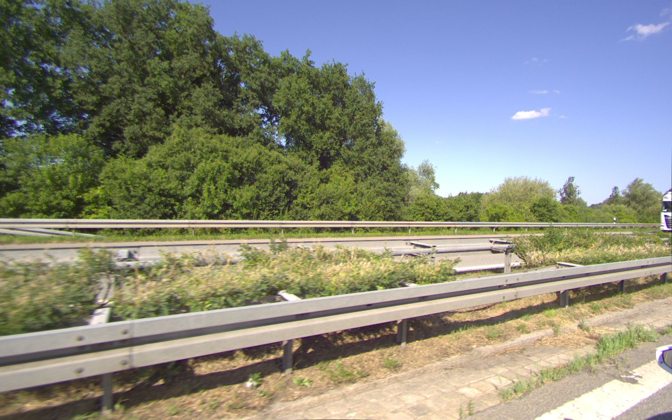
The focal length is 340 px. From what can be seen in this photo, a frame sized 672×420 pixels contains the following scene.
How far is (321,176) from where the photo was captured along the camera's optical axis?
71.9 ft

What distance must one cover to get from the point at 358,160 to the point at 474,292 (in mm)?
22569

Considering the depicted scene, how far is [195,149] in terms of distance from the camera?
17976mm

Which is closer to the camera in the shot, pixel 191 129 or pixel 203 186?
pixel 203 186

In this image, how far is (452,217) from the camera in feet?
88.2

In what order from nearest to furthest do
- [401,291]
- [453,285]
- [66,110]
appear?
[401,291] < [453,285] < [66,110]

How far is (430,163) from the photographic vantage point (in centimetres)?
4302

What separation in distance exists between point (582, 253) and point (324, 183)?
15728mm

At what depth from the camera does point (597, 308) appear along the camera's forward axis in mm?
5589

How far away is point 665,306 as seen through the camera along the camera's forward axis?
596cm

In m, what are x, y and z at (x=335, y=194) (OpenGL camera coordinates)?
(-0.20, 1.02, -20.29)

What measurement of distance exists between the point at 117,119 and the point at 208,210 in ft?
33.8

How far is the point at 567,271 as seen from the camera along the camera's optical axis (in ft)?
16.0

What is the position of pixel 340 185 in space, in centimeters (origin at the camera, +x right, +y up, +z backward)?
(9, 154, -2034)

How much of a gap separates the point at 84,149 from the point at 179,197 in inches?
177

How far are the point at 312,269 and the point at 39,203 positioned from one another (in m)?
15.9

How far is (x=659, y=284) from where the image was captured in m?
6.95

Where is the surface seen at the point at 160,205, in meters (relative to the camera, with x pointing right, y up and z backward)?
(-8.41, 0.33, -16.28)

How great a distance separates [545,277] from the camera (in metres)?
4.66

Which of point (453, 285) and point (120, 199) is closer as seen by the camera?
point (453, 285)

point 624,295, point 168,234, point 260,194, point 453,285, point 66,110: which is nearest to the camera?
point 453,285

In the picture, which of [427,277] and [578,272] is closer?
[427,277]

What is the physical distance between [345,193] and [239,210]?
627cm
